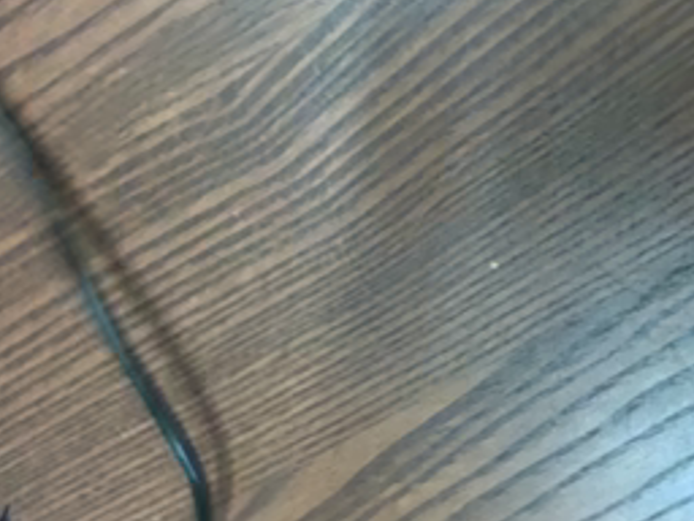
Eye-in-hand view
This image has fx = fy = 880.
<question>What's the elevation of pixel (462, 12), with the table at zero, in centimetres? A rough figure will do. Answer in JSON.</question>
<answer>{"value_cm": 0}</answer>
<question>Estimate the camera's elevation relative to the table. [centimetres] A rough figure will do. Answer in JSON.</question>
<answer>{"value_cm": 19}</answer>
